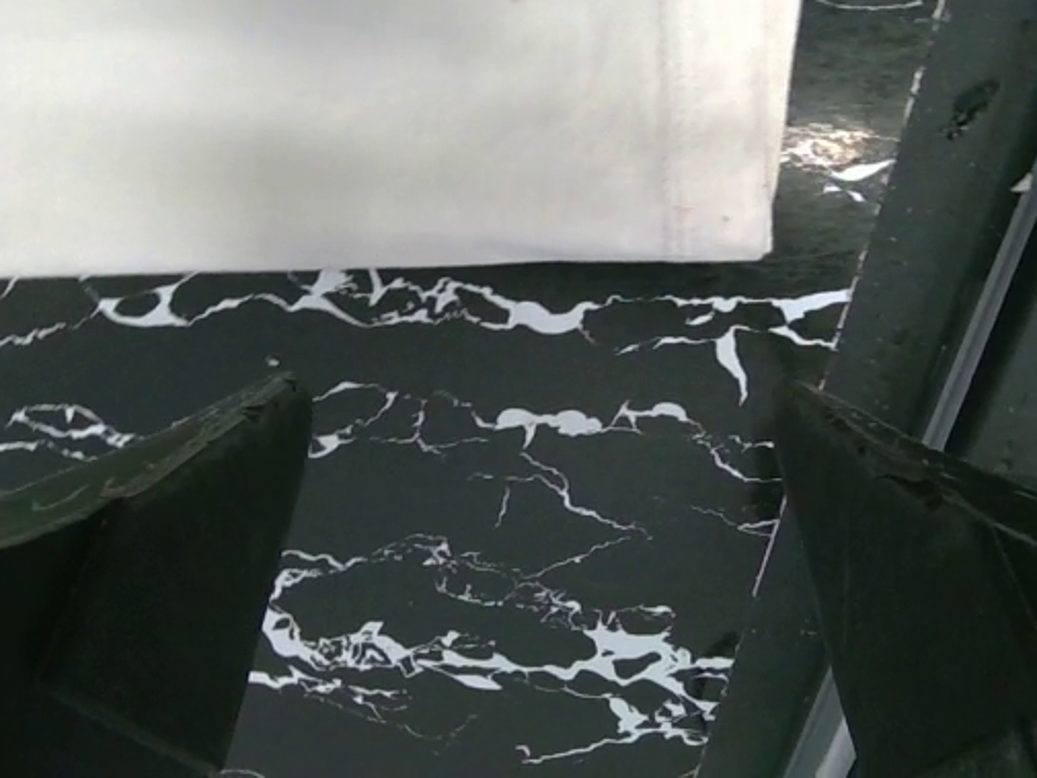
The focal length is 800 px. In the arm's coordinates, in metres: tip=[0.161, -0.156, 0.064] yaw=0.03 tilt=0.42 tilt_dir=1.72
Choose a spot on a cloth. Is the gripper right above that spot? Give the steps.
Cloth: pixel (187, 54)
Spot straight below the gripper: (557, 271)
Offset right in the picture ≈ -0.083 m
Offset up in the picture ≈ 0.052 m
Picture right, in the arm's axes = (cos(yaw), sin(yaw)) = (cos(0.03), sin(0.03)) = (1.000, 0.030)
Picture up, in the arm's axes = (-sin(yaw), cos(yaw)) = (-0.030, 1.000)
Move = offset right × picture right + offset up × picture up = -0.083 × (1.000, 0.030) + 0.052 × (-0.030, 1.000) = (-0.085, 0.050) m
Goal = tip + move = (0.161, -0.156) + (-0.085, 0.050) = (0.076, -0.106) m
Distance to move = √((-0.085)² + 0.050²) = 0.099 m
Lined up (within 0.02 m)? 0.099 ≥ 0.02, so no
